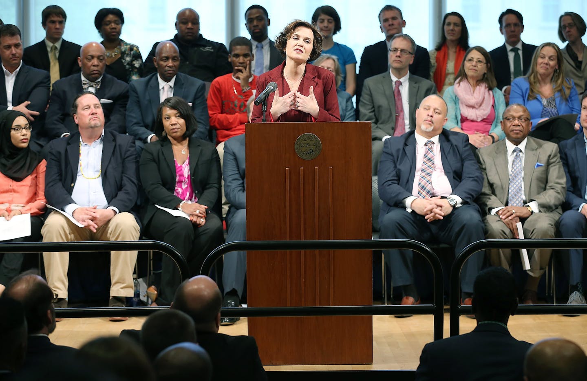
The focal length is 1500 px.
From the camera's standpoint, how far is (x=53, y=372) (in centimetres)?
222

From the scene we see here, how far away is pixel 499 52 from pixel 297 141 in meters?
6.93

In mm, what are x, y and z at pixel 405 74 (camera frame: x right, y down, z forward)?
(900, -928, 11992)

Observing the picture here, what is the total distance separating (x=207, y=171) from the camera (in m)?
10.5

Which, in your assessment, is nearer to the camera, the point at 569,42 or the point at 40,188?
the point at 40,188

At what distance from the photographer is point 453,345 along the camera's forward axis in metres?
4.50

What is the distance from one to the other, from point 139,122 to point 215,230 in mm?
1916

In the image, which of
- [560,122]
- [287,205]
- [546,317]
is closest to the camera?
[287,205]

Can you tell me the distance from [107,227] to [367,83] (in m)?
2.98

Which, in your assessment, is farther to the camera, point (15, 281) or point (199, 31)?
point (199, 31)

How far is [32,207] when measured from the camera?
32.9 ft

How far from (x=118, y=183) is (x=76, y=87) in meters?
1.49

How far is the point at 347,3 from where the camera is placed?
15.3m

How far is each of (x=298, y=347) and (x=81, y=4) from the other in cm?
901

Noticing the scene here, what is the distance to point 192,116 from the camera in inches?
419

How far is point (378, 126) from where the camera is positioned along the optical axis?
1174cm

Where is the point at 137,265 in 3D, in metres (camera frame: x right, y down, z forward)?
(-1.05, 0.51, 10.03)

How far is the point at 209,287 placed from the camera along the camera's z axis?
185 inches

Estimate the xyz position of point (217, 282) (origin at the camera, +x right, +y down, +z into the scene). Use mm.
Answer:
(-508, 619, 10062)

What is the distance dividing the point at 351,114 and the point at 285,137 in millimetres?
5204

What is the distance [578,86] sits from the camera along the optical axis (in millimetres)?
12523

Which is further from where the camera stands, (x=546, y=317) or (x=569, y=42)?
(x=569, y=42)

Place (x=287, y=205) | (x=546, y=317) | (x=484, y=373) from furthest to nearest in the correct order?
(x=546, y=317) > (x=287, y=205) > (x=484, y=373)
